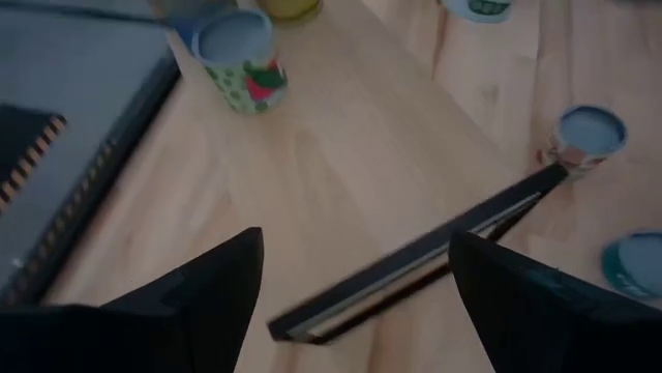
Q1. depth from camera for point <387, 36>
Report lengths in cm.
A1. 31.6 cm

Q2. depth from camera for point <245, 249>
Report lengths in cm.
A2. 8.7 cm

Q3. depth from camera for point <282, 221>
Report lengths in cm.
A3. 23.7 cm

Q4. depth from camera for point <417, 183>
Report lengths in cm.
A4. 24.1 cm

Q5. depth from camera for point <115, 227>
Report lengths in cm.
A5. 42.1 cm

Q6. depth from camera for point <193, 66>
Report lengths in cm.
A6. 32.3 cm

